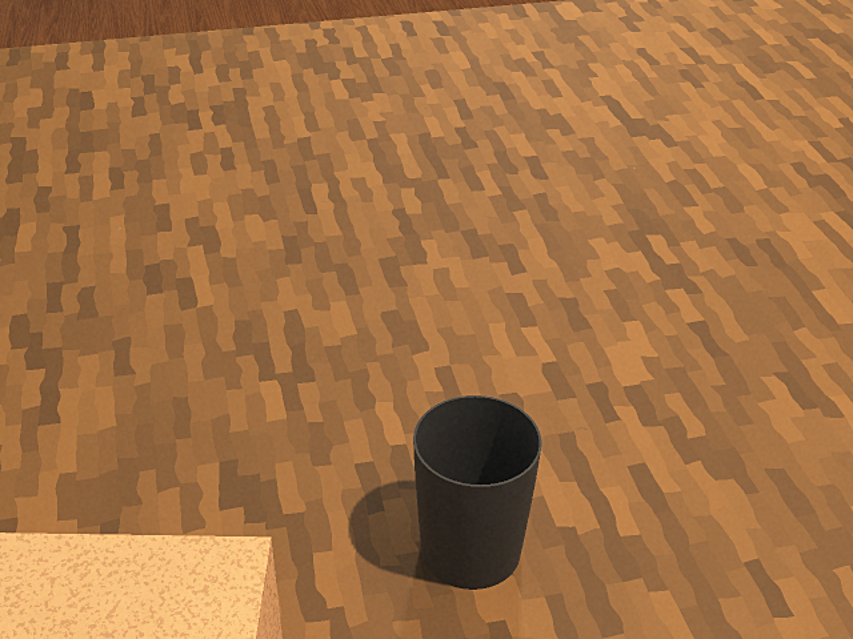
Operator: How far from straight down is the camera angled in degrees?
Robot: 51
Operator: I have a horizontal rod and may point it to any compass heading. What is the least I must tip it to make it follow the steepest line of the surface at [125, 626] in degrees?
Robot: 0
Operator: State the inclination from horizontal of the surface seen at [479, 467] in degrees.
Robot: 86
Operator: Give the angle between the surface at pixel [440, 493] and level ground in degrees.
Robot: 88
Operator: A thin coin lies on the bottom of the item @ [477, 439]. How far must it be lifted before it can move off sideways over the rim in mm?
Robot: 76
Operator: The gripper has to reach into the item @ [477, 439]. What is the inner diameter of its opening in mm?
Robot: 58
